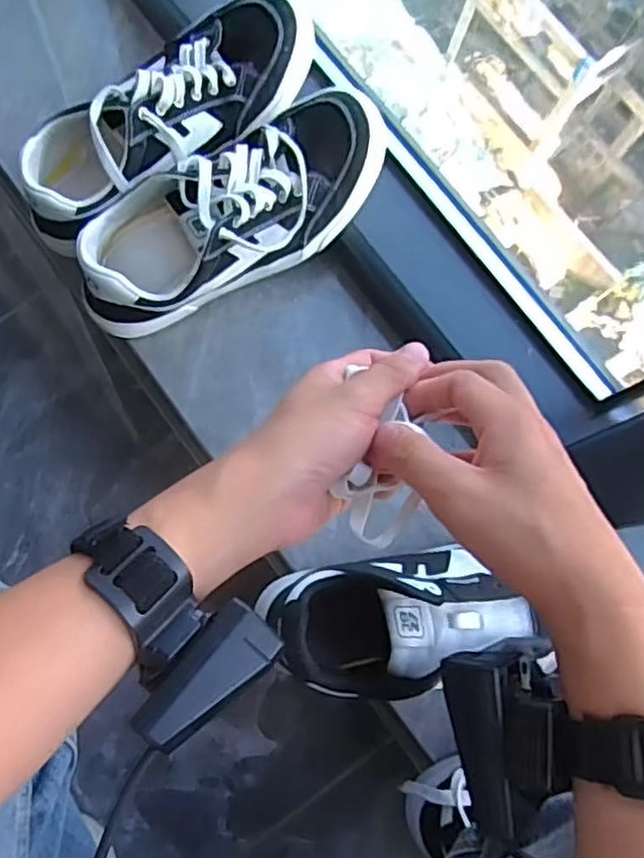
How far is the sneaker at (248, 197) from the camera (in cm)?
56.7
